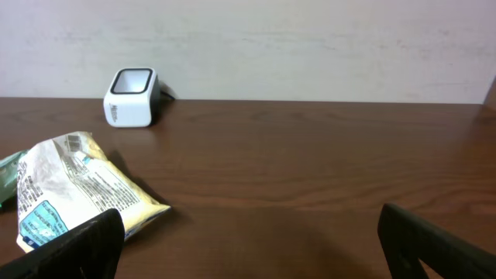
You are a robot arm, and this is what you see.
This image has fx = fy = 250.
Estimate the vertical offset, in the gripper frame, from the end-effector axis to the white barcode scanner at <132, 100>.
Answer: Go 5.8 cm down.
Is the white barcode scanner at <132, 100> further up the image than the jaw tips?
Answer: Yes.
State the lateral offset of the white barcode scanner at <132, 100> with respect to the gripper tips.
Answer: About 21.5 cm to the left.
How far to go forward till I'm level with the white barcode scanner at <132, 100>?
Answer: Estimated 38.1 cm.
